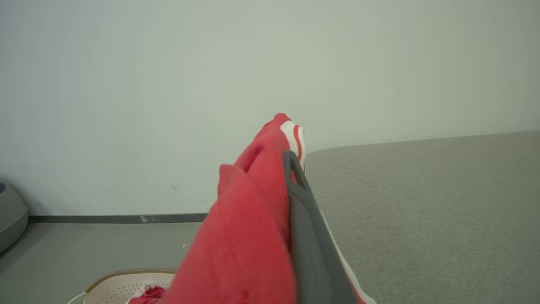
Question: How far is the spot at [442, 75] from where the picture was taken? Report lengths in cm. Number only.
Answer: 46.9

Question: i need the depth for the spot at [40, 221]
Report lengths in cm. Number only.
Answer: 95.2

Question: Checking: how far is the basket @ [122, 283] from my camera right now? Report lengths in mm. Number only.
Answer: 520

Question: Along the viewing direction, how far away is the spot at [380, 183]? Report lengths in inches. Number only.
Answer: 14.6

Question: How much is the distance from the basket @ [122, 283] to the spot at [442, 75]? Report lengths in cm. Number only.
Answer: 93.3

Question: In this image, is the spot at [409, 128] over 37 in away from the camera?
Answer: no

